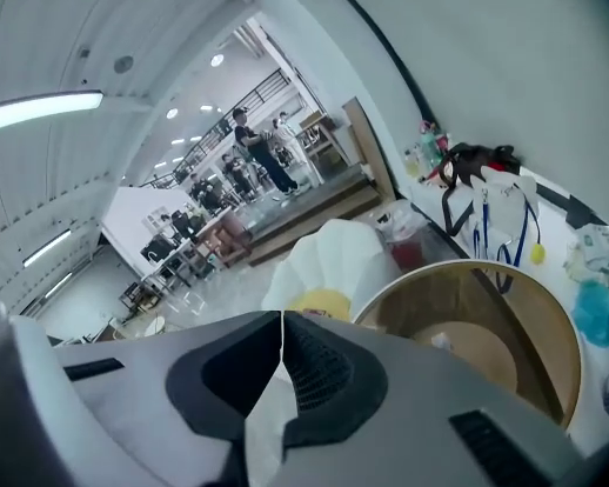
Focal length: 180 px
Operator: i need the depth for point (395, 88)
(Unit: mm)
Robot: 779 millimeters
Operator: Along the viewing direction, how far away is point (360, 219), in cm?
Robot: 180 centimeters
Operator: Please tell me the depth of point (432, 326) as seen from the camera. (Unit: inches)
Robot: 23 inches
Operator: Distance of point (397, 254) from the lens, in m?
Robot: 1.08 meters
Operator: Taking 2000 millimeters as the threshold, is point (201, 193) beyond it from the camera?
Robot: yes
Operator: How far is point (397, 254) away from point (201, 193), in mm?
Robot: 4548 millimeters
